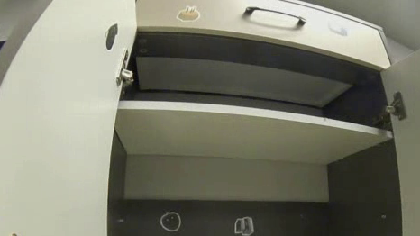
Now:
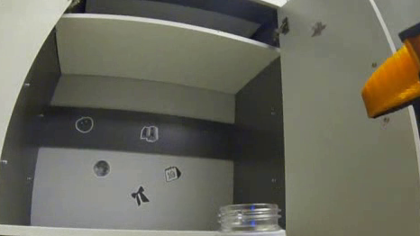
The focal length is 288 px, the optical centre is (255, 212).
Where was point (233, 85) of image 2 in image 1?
[327, 156]
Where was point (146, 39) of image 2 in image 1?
[232, 128]
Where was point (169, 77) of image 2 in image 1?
[256, 155]
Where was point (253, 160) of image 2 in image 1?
out of view
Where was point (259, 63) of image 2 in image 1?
[364, 143]
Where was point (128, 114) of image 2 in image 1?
[216, 205]
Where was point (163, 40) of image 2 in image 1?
[254, 130]
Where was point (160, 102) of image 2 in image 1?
[250, 185]
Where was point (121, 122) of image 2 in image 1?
[209, 215]
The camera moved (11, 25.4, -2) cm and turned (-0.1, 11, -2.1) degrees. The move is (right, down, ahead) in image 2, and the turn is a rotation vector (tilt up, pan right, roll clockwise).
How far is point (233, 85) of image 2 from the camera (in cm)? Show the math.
Same point in image 1: (327, 156)
Lens distortion: too large to triangulate
Depth by eye ≈ 72.7 cm
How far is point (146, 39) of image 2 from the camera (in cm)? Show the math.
Same point in image 1: (232, 128)
Lens distortion: too large to triangulate
Depth by eye ≈ 48.3 cm
